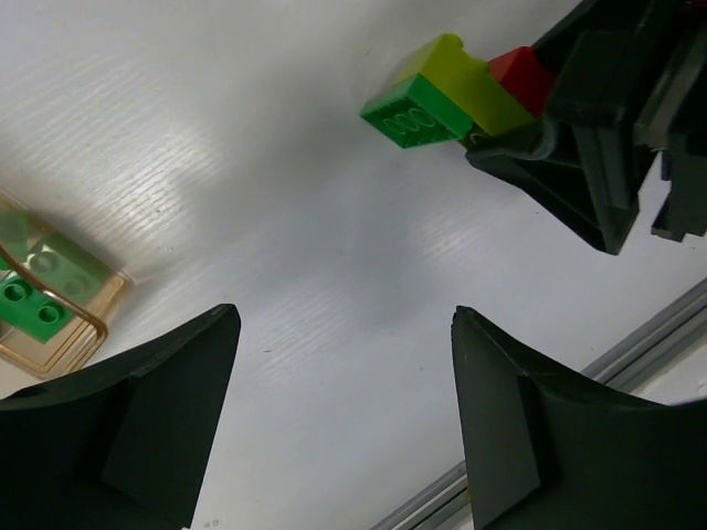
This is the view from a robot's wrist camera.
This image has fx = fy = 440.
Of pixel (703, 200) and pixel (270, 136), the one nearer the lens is pixel (703, 200).
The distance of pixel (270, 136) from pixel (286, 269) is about 72mm.
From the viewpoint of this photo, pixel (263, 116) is 221mm away.
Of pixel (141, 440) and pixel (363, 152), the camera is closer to pixel (141, 440).
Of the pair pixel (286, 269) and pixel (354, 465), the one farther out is pixel (354, 465).
